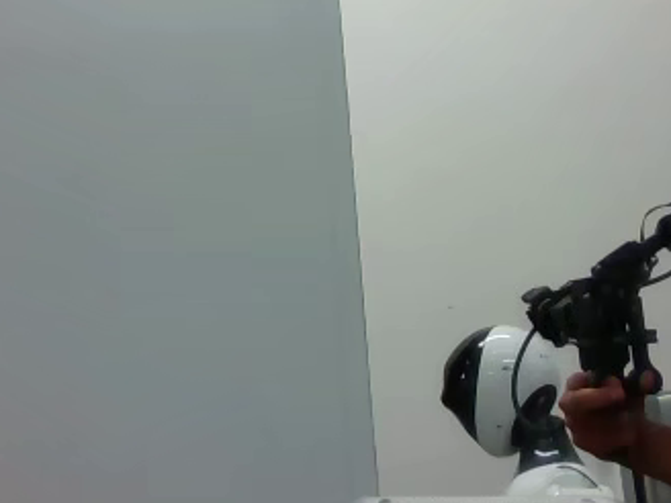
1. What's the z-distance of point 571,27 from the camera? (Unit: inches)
120.7in, roughly.
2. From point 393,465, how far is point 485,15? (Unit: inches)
Close to 44.1in.
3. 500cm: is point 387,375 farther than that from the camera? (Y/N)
N
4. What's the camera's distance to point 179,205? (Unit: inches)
30.7in.
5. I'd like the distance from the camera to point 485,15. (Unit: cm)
I'd estimate 308.7cm.
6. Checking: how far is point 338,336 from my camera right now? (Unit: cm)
Its depth is about 75.9cm.
